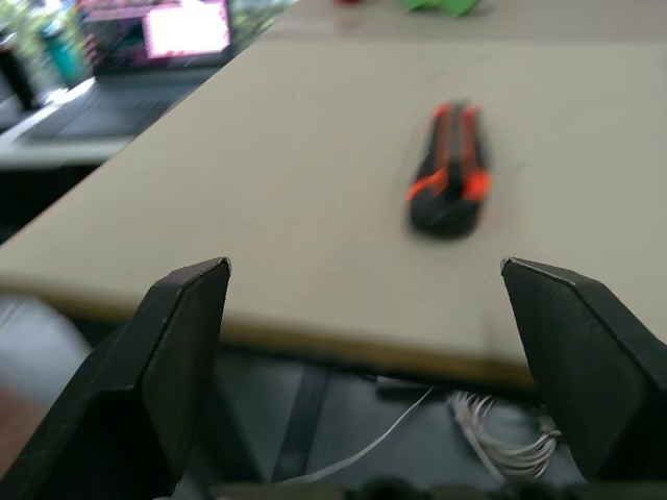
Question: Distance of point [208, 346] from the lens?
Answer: 9 cm.

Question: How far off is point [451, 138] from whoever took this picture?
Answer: 21 cm.

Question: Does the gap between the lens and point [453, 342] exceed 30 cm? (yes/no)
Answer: No.

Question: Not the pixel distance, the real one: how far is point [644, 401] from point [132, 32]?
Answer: 101 cm.

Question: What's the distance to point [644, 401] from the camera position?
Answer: 6 cm.

